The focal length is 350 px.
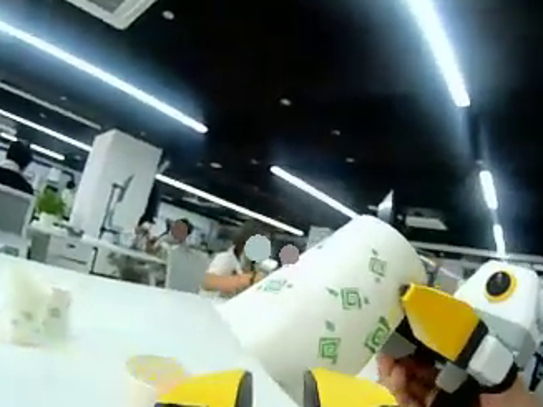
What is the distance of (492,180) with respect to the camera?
3764 millimetres

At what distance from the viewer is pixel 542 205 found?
154.03 inches

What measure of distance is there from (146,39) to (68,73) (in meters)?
1.71

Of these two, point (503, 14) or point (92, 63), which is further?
point (92, 63)

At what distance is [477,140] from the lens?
311.8 centimetres

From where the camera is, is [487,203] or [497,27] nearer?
[497,27]

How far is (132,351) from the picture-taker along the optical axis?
0.53 metres

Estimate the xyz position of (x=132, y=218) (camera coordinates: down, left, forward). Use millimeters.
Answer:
(221, 2130, 5075)

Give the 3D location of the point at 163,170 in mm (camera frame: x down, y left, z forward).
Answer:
(-542, 1758, 5530)

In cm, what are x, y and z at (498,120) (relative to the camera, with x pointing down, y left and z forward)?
(-78.4, -209.3, 269.6)

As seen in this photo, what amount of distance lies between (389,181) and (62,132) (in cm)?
522.8

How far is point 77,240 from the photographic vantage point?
252.6 cm

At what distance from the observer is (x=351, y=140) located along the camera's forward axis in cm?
388.4

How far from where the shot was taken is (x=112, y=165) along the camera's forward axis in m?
4.90

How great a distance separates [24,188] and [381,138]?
3386mm

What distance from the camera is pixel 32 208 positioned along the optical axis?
1821 mm

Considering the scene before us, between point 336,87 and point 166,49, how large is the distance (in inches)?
63.29

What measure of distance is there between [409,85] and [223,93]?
74.21 inches

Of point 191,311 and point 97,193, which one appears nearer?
point 191,311

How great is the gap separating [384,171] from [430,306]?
454.7cm

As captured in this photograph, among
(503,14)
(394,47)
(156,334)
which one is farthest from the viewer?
(394,47)

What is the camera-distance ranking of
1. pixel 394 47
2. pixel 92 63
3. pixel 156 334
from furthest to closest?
pixel 92 63 > pixel 394 47 > pixel 156 334

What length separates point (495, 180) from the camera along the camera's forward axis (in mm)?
3750
